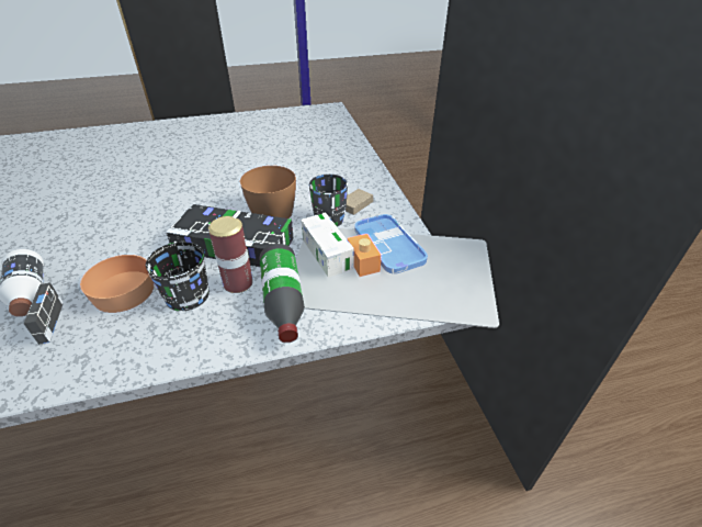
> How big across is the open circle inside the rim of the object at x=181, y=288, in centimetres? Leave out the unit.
8.9
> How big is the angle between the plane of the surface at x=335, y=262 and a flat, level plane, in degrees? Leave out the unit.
90
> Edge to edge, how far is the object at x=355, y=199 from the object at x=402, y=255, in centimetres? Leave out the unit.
4.1
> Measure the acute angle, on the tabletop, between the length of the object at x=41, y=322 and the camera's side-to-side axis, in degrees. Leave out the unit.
76
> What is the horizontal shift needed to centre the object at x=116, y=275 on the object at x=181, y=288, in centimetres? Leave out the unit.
11.7
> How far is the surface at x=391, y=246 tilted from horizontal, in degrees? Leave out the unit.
0
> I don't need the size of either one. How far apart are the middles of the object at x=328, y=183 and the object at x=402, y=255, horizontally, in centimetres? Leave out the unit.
14.9
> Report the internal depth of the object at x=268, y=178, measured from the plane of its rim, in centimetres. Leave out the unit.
8.1
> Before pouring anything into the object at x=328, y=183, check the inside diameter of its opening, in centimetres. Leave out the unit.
7.6
